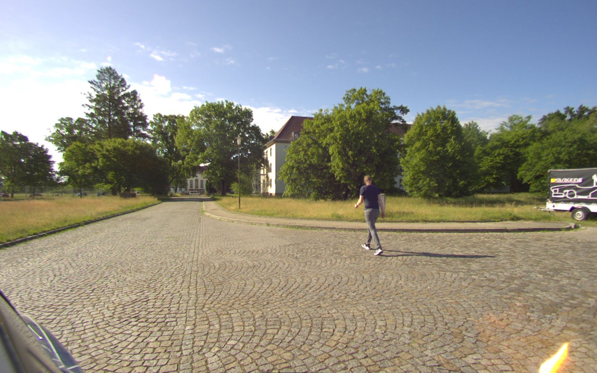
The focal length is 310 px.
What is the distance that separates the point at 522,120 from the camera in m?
68.7

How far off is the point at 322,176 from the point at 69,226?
2289 cm

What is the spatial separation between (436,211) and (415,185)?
28.7 metres

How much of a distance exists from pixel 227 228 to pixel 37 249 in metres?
5.95

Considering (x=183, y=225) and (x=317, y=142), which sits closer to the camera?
(x=183, y=225)

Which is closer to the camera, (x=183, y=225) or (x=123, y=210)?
(x=183, y=225)

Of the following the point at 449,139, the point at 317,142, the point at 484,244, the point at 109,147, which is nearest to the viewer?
the point at 484,244

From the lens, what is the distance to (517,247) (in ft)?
24.6

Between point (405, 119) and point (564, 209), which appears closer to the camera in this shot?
point (564, 209)

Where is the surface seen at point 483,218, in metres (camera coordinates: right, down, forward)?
(8.13, 1.37, 13.29)

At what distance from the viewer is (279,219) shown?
1556 centimetres

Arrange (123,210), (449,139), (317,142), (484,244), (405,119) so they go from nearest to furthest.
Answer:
(484,244) → (123,210) → (317,142) → (405,119) → (449,139)

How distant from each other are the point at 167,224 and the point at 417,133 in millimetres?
36531

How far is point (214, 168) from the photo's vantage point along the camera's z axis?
185 feet

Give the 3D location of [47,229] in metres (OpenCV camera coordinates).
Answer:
(-9.99, 1.72, 12.59)

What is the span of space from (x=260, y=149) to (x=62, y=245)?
47.7 meters

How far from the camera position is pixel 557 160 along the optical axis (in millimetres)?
42632

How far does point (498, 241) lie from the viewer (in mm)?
8494

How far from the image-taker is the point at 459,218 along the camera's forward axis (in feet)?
43.7

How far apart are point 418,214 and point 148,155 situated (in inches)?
2107

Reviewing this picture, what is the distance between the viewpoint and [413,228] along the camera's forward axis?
11878mm

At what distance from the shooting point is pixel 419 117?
42752mm

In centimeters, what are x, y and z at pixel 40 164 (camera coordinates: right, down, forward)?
(-4295, -347, 5265)
